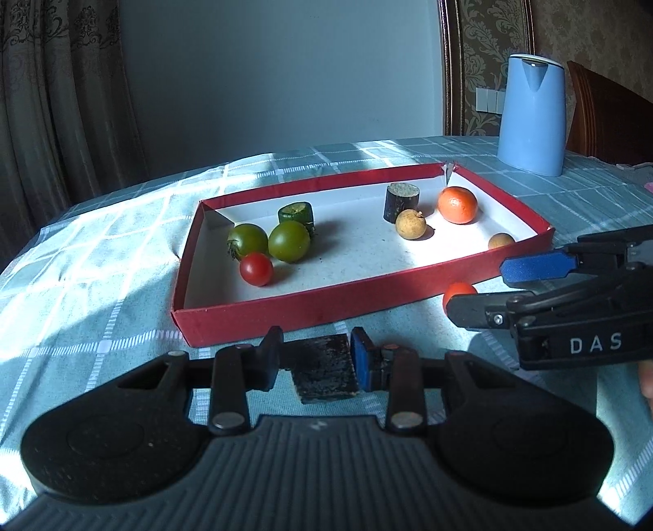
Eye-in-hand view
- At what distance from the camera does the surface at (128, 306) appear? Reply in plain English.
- Somewhere near 22.2 cm.
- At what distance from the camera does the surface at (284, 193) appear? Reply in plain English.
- Somewhere near 33.5 cm.
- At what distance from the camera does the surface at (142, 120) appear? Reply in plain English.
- Somewhere near 102.0 cm.
